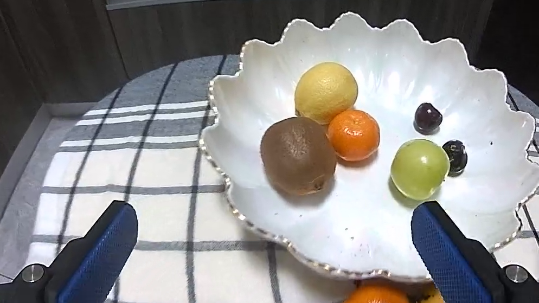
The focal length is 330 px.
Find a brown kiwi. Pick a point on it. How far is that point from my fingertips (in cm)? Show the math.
Where the fingertips would meet: at (273, 196), depth ≈ 13.1 cm
Brown kiwi: at (297, 155), depth ≈ 23.9 cm
Forward = object depth − fingertip depth = 23.9 − 13.1 = 10.8 cm
Right of the fingertips ≈ 1.7 cm
Down from the fingertips ≈ -0.2 cm
Distance = √(forward² + right² + down²) = √(10.8² + 1.7² + (-0.2)²) = 10.9 cm
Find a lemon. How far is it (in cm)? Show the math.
Location: (327, 89)
Edges: (297, 111), (350, 73)
Size in pixels = √((350 − 297)² + (111 − 73)²) = 65 px
Physical size ≈ 6.0 cm
Depth = focal length × physical size / size in pixels = 330 × 6.0 / 65 = 30.5 cm
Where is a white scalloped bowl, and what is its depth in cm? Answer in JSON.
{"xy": [348, 231], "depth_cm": 23.9}
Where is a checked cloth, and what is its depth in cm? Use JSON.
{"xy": [204, 294], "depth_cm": 21.0}
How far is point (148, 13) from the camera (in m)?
0.76
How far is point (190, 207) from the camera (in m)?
0.27
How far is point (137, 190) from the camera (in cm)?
27.7
